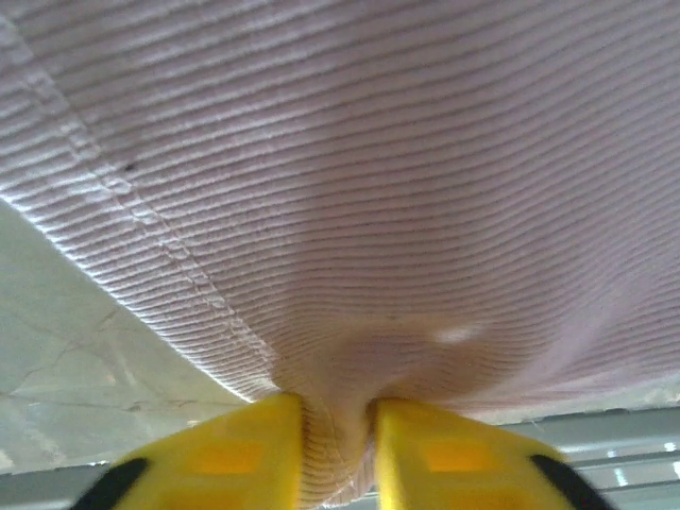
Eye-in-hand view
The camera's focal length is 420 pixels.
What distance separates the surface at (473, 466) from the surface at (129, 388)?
approximately 6.6 centimetres

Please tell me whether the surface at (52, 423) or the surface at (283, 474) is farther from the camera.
the surface at (52, 423)

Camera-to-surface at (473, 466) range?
approximately 6.3 centimetres

